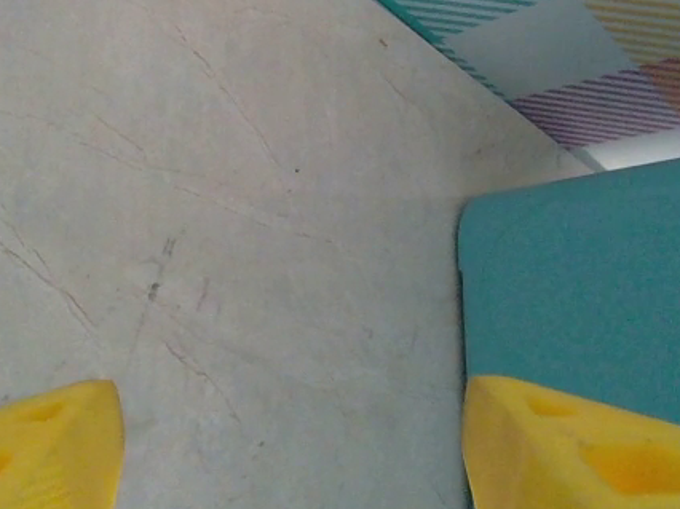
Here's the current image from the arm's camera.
how far ahead along the gripper direction is the teal plastic bin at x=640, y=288
Report lengths in mm.
162 mm

Tell me whether the teal plastic bin is left or right of the end effector.
right

